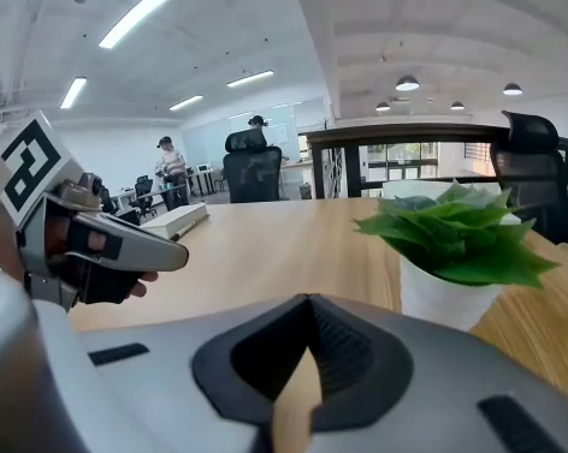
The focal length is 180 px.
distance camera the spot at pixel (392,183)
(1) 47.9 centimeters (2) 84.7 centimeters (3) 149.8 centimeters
1
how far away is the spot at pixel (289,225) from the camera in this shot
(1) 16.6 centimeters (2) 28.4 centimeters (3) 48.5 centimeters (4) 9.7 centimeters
3
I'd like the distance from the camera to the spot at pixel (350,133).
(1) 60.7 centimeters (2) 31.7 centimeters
1
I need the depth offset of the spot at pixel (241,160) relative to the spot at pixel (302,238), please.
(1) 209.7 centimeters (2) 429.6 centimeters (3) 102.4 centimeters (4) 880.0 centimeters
3
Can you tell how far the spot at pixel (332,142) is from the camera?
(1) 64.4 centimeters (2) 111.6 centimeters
1
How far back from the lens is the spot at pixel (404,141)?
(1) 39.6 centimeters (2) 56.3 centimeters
2
